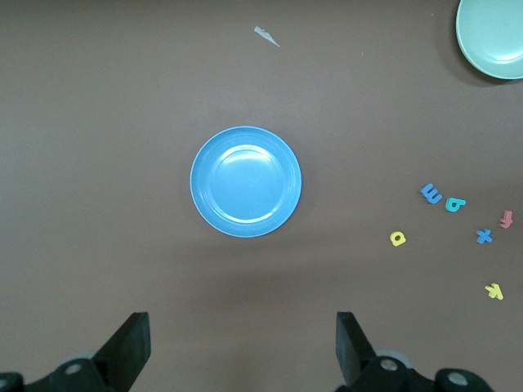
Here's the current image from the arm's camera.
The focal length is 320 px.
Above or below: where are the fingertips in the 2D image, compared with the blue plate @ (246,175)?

Below.

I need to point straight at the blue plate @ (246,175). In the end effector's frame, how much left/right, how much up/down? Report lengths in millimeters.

23 millimeters left, 70 millimeters up.

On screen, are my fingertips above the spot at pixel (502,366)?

Yes.

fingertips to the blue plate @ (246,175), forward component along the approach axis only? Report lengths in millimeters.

424 millimeters forward.

